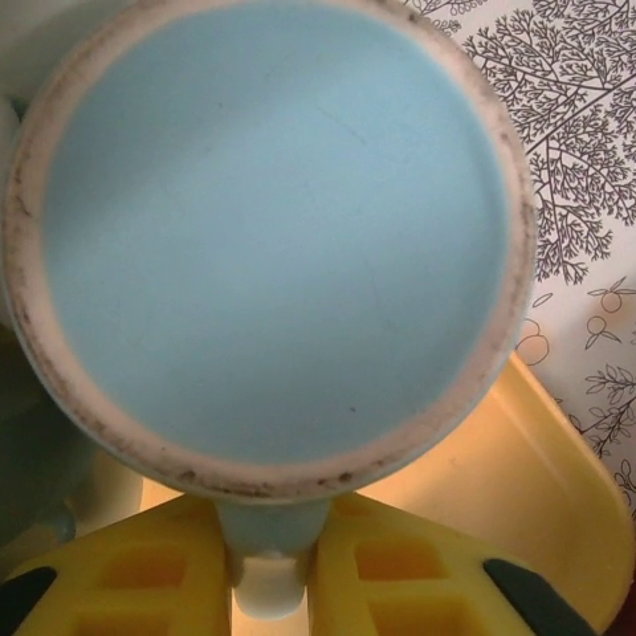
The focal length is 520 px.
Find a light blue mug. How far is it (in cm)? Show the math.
Pixel: (268, 237)
Edges: (81, 45), (454, 426)
Span in pixels = √((454 - 81)² + (426 - 45)²) = 533 px
Physical span ≈ 5.7 cm
Depth = focal length · physical span / span in pixels = 520 · 5.7 / 533 = 5.6 cm
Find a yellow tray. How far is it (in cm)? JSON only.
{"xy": [514, 480], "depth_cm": 15.8}
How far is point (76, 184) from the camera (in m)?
0.054
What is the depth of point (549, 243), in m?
0.165
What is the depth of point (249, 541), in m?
0.068
